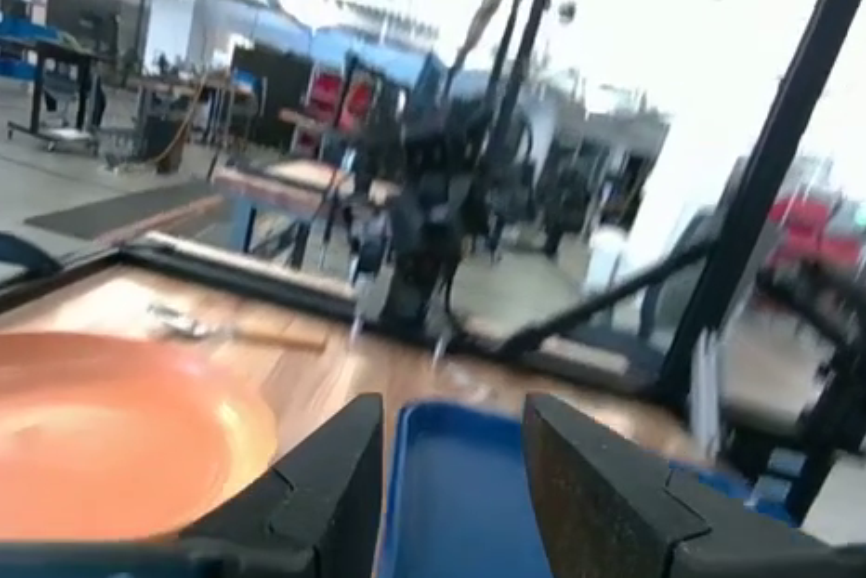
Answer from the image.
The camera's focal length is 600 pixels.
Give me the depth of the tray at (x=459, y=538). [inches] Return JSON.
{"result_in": 16.5}
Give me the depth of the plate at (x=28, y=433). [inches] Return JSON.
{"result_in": 15.6}
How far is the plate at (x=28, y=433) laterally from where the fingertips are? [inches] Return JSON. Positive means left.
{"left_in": 10.3}
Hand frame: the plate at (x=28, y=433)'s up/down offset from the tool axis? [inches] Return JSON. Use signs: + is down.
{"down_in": 6.0}
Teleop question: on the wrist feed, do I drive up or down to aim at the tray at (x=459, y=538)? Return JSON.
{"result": "down"}
